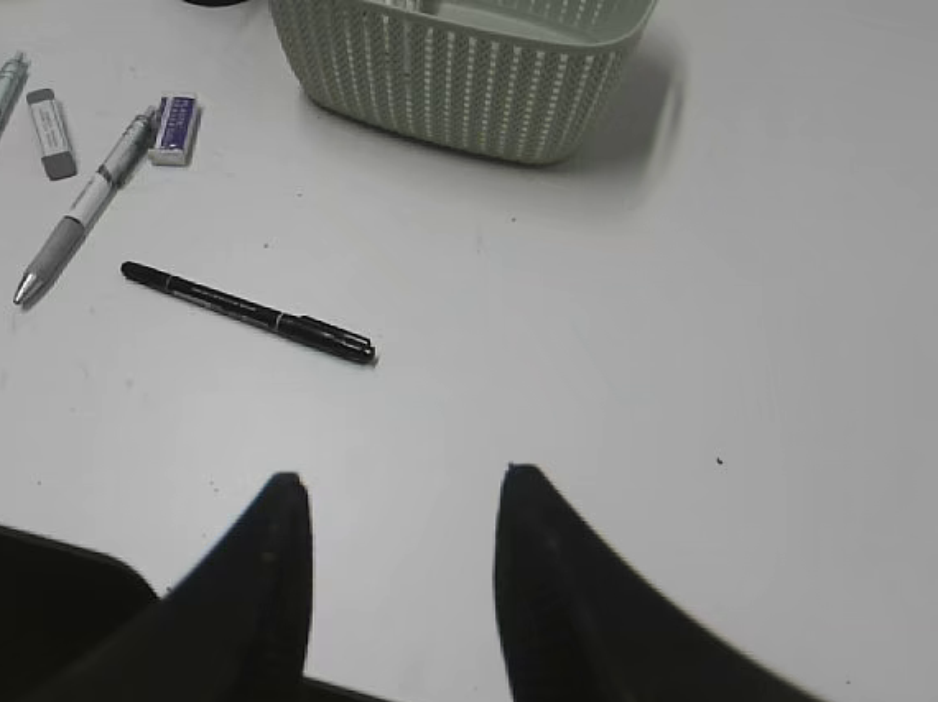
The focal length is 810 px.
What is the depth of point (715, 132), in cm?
46.2
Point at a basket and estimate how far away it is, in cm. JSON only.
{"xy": [512, 81], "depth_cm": 39.0}
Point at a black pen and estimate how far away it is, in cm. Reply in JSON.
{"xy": [303, 329], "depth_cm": 38.1}
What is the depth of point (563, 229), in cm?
42.4
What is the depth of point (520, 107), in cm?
40.4
